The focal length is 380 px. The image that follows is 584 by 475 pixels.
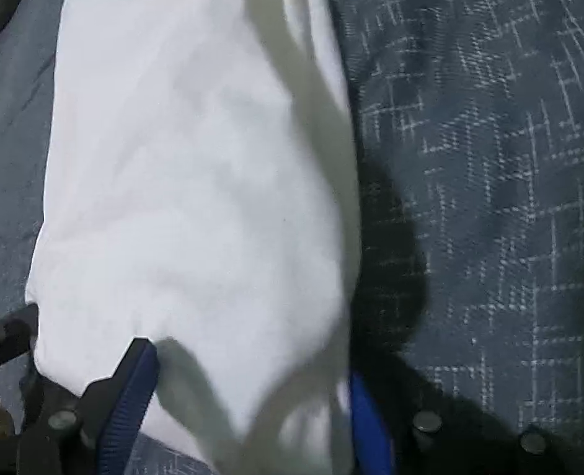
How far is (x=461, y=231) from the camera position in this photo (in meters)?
0.110

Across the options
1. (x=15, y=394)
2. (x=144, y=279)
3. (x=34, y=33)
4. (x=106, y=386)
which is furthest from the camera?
(x=34, y=33)

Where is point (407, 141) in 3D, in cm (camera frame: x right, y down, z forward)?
(3.9, -3.2, 12.2)

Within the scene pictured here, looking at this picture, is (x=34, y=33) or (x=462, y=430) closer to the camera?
(x=462, y=430)

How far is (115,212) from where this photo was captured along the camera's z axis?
155 mm

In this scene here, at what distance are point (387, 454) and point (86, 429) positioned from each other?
0.230 ft

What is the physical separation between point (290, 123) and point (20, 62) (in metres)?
0.693

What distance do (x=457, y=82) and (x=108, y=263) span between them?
0.503ft

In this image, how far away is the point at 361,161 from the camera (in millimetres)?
131

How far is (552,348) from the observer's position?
86mm

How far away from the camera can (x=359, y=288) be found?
125mm

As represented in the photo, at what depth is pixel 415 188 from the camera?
0.393 feet

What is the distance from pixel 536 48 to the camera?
9.7 centimetres

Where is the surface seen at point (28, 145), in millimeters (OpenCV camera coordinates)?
(-317, -117, 380)

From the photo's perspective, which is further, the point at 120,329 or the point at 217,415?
the point at 120,329

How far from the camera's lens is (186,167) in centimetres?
13.0

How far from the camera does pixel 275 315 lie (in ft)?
0.346

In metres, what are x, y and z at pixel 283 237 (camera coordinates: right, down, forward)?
(-0.002, 0.000, 0.110)

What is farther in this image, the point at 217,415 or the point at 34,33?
the point at 34,33

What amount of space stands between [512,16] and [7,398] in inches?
20.74

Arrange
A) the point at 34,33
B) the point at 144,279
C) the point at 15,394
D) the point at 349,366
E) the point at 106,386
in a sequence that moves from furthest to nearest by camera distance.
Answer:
1. the point at 34,33
2. the point at 15,394
3. the point at 144,279
4. the point at 349,366
5. the point at 106,386

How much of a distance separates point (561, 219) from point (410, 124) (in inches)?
2.30

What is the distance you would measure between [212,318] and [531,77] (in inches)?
5.04
